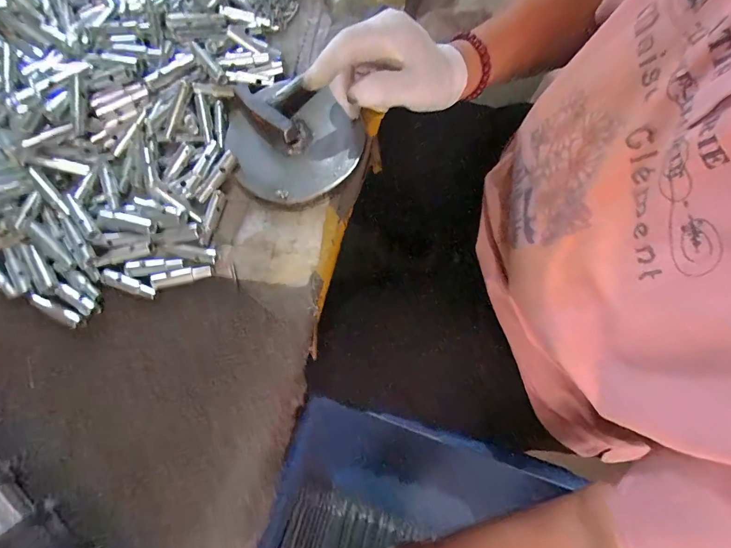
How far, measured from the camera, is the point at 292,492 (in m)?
0.519

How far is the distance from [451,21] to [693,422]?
2.290 feet

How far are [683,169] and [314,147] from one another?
25.9cm

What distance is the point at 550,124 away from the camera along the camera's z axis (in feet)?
0.956

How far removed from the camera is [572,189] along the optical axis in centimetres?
26.5

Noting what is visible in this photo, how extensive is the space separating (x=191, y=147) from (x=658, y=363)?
37.4 cm

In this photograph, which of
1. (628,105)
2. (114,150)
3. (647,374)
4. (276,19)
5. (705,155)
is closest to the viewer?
(705,155)

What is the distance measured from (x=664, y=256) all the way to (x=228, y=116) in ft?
1.152

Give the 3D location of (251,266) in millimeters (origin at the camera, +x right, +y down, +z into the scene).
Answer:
(-99, -7, 313)

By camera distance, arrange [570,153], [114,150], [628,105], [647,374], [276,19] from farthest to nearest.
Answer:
1. [276,19]
2. [114,150]
3. [570,153]
4. [628,105]
5. [647,374]

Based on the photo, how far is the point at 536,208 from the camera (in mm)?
292

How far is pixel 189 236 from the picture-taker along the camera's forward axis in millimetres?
313

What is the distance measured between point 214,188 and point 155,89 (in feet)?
0.377

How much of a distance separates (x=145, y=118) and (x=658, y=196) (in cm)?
39.9

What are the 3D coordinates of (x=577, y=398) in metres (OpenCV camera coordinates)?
(0.188, 0.111, 0.332)

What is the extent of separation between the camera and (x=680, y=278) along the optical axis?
19.0 centimetres

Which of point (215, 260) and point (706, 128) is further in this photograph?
point (215, 260)

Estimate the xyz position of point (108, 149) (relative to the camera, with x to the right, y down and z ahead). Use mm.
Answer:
(-247, -119, 348)

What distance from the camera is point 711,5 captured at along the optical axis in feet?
0.656

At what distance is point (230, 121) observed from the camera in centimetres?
34.1

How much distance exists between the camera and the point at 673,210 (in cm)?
19.4

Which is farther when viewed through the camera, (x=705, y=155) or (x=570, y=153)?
(x=570, y=153)
